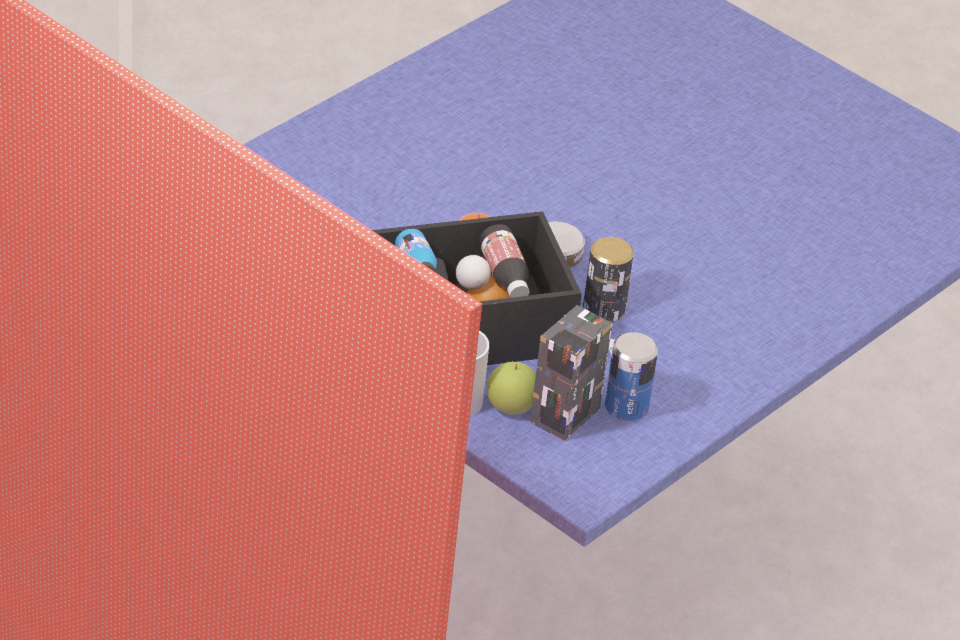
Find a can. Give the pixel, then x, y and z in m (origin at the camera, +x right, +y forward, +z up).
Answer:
[608,278], at (0.194, 4.497, 0.063)

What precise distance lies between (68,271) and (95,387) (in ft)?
0.627

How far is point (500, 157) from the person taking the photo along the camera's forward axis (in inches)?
191.24

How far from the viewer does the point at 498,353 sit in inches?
175.17

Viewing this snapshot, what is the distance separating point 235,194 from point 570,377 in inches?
25.50

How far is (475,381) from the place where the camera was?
170.30 inches

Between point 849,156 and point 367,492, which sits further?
point 849,156

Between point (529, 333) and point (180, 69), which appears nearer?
point (529, 333)

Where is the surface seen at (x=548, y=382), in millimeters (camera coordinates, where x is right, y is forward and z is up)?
(99, 4300, -90)

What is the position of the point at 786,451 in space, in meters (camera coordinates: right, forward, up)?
(0.569, 5.537, -0.244)

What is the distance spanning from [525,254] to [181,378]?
2.235ft

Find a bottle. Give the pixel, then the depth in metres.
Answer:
(505, 260), 4.455 metres

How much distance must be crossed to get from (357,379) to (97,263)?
0.519m

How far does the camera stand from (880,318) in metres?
4.621

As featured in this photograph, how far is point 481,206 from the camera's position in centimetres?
475.4

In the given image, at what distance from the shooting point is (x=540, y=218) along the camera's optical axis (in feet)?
14.918

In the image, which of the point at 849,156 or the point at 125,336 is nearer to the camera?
the point at 125,336

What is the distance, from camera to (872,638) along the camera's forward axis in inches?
204.06

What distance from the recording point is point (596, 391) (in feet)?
14.306
